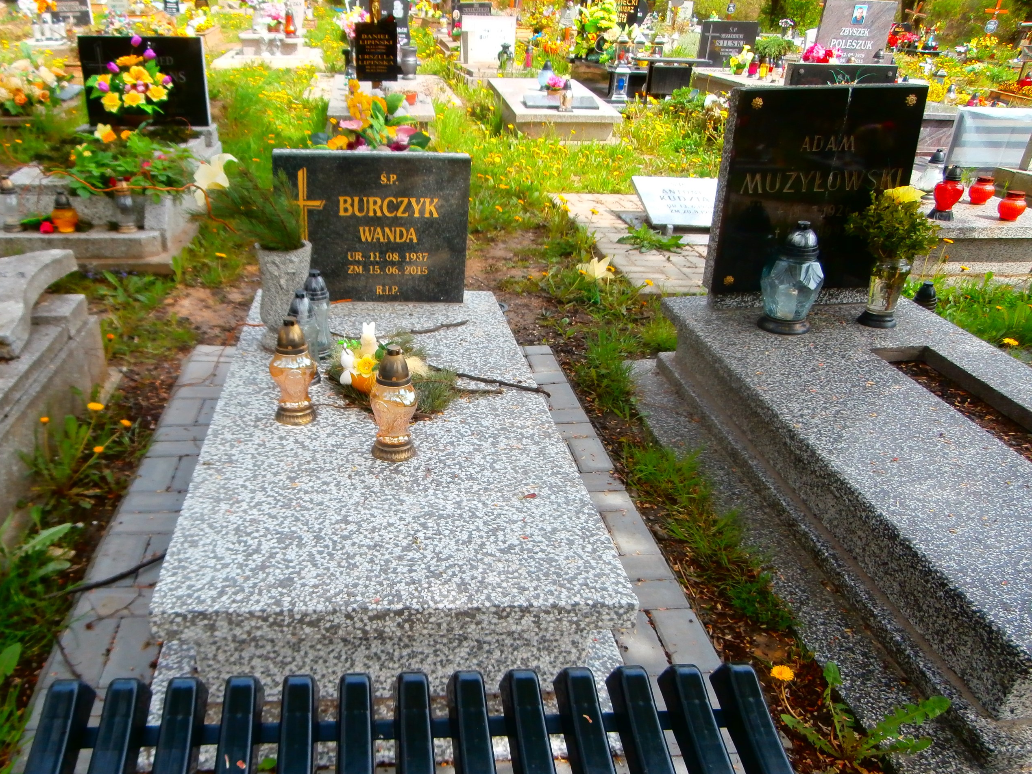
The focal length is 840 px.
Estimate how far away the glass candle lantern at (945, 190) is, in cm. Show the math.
Edges: (955, 165), (940, 220)
Actual span: about 27.2 cm
Span in the image = sqrt((955 - 940)^2 + (220 - 165)^2) = 57 px
Depth = focal length * actual span / span in the image = 840 * 27.2 / 57 = 400.8 cm
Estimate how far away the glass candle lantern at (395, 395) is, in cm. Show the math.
Edges: (391, 344), (395, 462)
Actual span: about 25.7 cm
Span in the image = sqrt((395 - 391)^2 + (462 - 344)^2) = 118 px
Depth = focal length * actual span / span in the image = 840 * 25.7 / 118 = 182.9 cm
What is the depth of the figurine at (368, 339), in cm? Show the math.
Edges: (369, 322), (369, 356)
Actual span: about 8.9 cm
Span in the image = 356 - 322 = 34 px
Depth = focal length * actual span / span in the image = 840 * 8.9 / 34 = 219.9 cm
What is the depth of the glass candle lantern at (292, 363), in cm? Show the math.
Edges: (292, 316), (292, 425)
Actual span: about 25.1 cm
Span in the image = 425 - 316 = 109 px
Depth = focal length * actual span / span in the image = 840 * 25.1 / 109 = 193.4 cm
